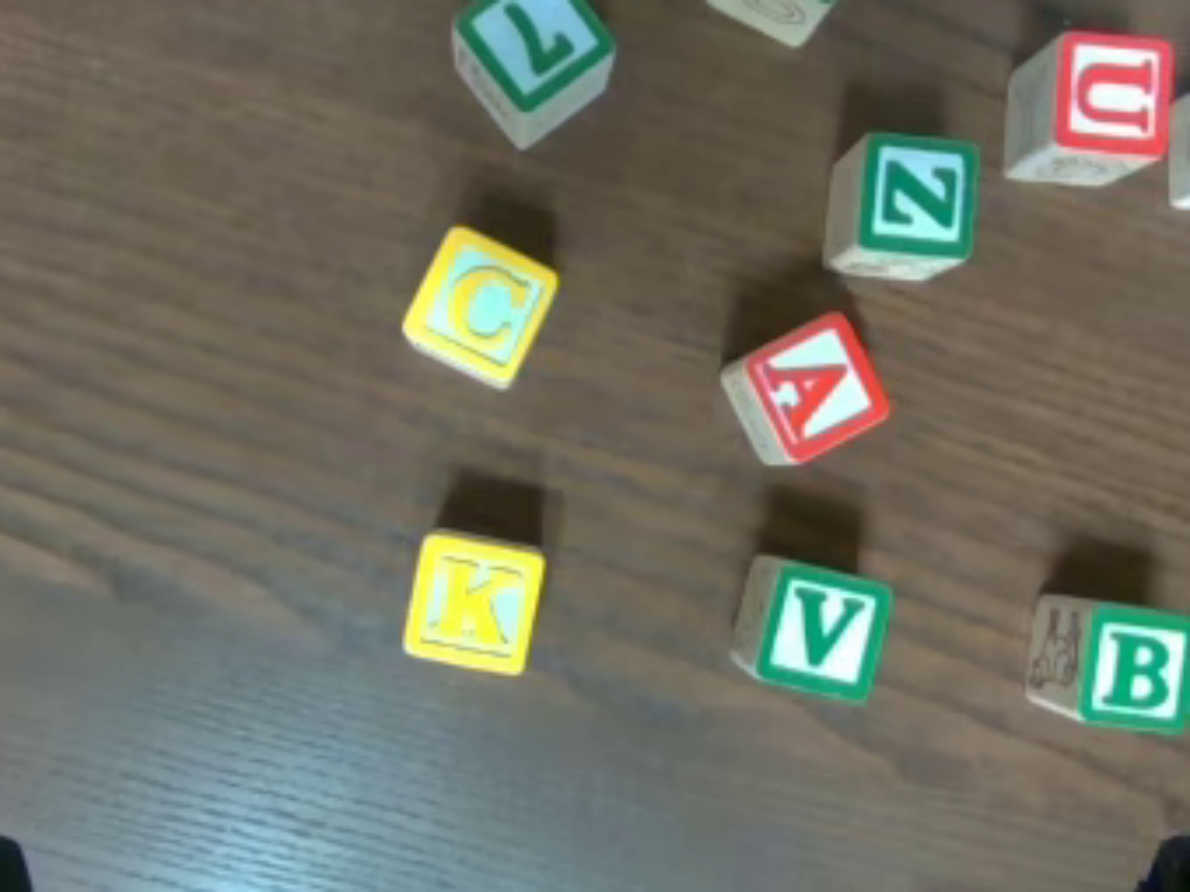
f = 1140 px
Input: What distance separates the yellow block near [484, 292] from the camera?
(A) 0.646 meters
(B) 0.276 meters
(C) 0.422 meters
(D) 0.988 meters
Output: B
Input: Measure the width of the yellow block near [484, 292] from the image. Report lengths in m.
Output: 0.029 meters
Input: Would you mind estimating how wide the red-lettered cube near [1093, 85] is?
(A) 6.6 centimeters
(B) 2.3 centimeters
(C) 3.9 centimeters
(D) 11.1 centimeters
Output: C
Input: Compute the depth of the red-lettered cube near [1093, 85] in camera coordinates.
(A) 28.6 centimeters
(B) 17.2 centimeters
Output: A
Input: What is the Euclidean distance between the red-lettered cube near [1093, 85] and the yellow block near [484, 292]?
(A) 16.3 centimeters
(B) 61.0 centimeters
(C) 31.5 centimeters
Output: A
